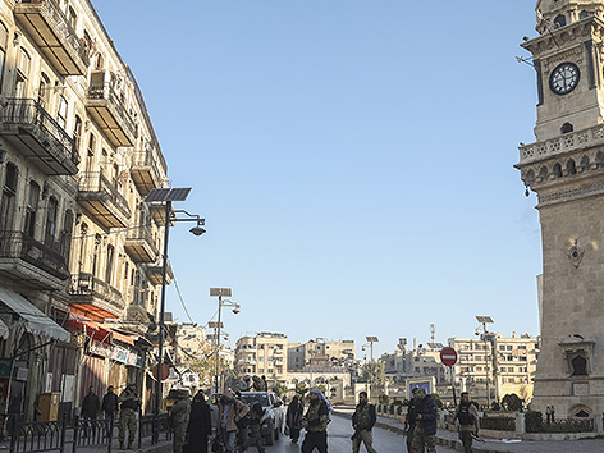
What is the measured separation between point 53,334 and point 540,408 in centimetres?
2205

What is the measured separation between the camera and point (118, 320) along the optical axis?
98.5ft

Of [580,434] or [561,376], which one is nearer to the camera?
[580,434]

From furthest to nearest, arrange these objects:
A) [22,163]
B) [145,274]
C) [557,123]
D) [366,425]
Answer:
[145,274]
[557,123]
[22,163]
[366,425]

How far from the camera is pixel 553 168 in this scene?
108 ft

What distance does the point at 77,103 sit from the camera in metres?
26.2

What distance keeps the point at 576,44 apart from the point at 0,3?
26899 millimetres

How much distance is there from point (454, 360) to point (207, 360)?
61346 millimetres

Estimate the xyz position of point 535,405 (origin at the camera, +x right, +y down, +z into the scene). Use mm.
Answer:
(10843, 8292, 31565)

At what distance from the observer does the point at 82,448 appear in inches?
726

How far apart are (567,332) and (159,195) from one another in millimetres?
18928

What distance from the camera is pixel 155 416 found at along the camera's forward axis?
69.8 feet

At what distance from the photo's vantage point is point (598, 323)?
97.6 ft

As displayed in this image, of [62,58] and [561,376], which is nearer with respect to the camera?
[62,58]

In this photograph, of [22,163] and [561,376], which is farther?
[561,376]

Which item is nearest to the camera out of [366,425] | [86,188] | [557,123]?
[366,425]

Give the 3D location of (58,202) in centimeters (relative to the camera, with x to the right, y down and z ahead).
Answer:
(-840, -82, 2445)

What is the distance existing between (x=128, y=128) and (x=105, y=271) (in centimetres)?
637

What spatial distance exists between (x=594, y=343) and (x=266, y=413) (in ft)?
51.0

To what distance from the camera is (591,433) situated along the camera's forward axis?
78.9ft

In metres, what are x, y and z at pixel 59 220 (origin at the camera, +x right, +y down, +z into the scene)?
(-8.36, -0.20, 24.47)

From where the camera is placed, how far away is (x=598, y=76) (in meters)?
33.5

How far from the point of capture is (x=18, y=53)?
20960 mm
